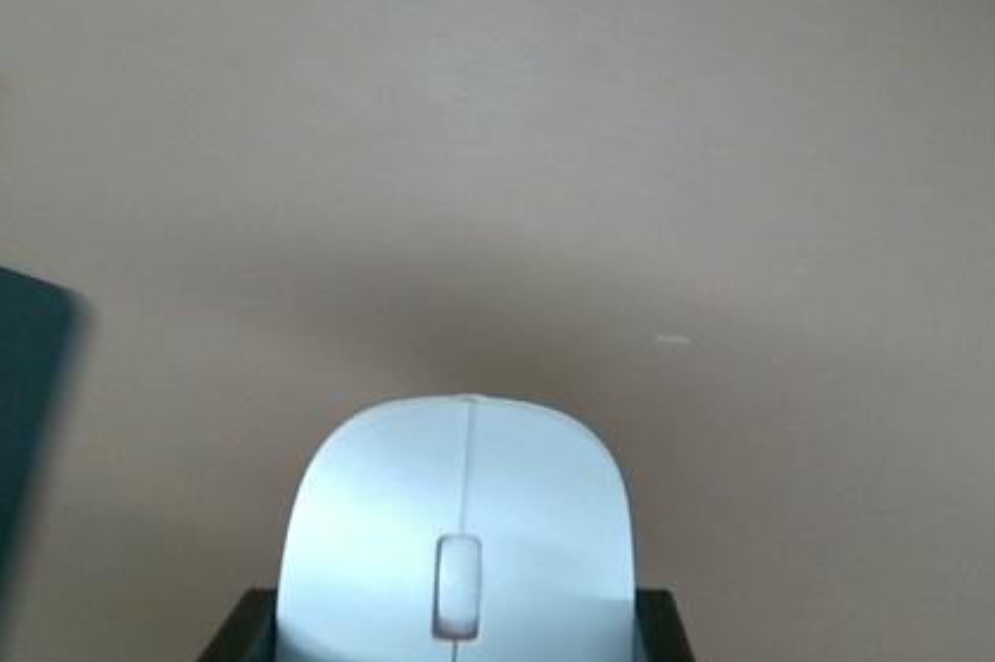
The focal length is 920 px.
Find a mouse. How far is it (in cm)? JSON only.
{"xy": [454, 634], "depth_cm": 13.9}
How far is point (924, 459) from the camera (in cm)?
33.7
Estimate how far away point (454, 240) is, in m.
0.331
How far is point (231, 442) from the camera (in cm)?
34.2
